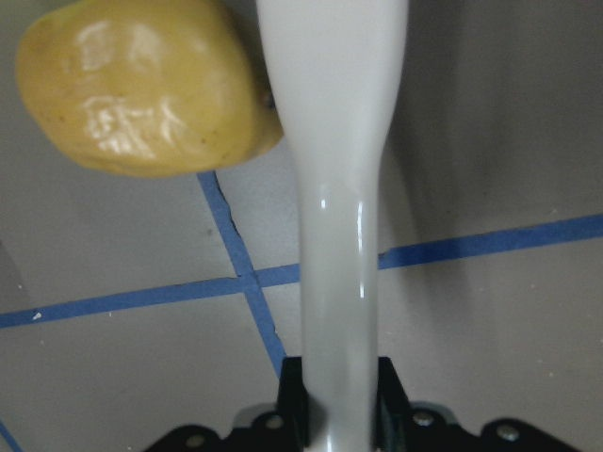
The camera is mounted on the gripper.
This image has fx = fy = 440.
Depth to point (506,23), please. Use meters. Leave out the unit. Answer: 0.147
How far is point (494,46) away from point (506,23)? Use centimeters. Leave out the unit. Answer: 0.8
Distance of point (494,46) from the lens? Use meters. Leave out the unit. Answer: 0.151
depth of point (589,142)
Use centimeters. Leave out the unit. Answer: 15.7
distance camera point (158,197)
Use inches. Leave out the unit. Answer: 8.1
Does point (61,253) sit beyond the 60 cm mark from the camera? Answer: nope
